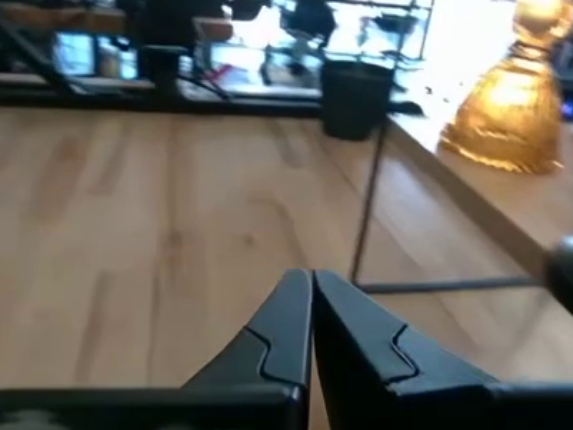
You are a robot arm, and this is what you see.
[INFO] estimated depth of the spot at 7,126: 60.9 centimetres.
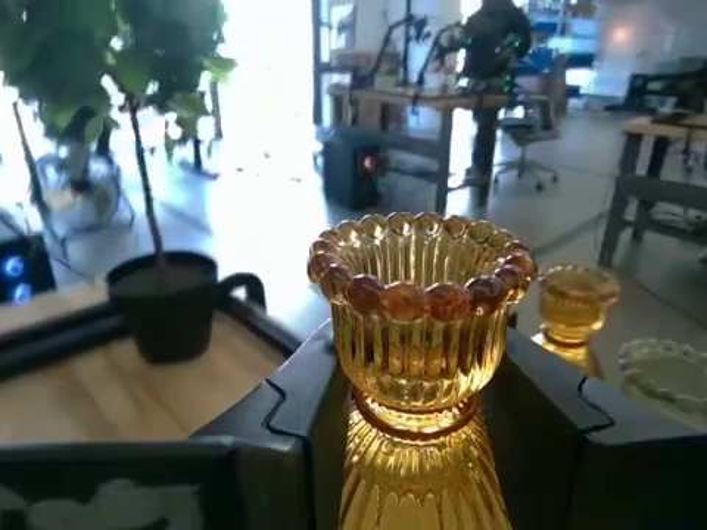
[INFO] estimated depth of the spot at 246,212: 364.5 centimetres.
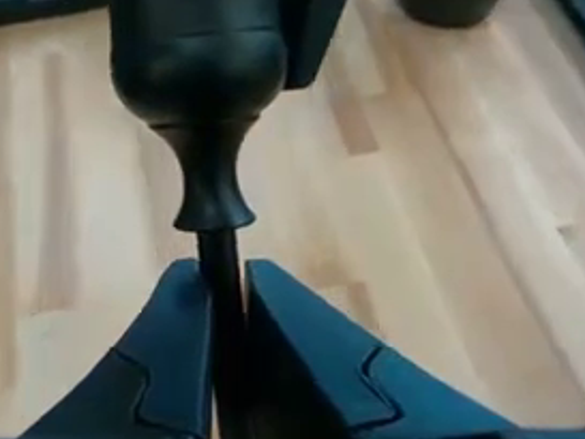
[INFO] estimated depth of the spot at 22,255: 44.8 centimetres.
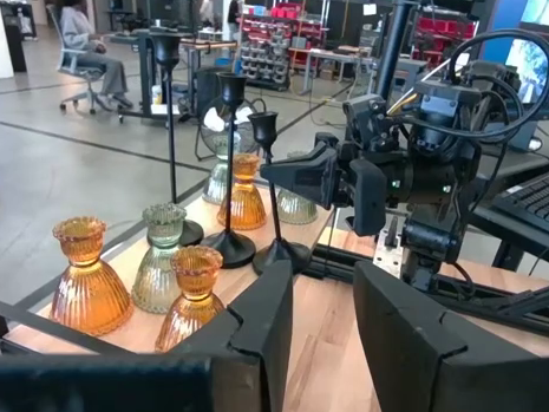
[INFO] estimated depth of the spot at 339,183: 37.8 centimetres.
